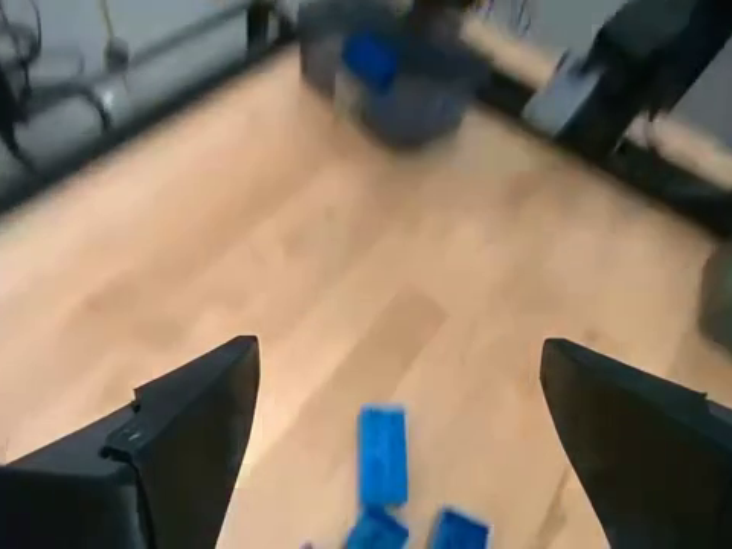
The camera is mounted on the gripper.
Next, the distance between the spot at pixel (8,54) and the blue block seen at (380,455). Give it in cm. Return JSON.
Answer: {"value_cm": 210.6}
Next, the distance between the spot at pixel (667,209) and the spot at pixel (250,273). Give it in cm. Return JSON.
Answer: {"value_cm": 47.1}
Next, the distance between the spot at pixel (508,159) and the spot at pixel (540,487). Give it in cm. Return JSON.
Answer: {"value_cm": 35.7}
